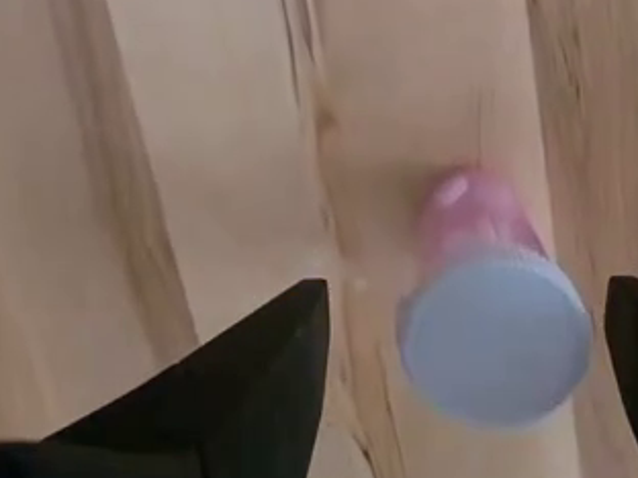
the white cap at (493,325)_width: 26 millimetres
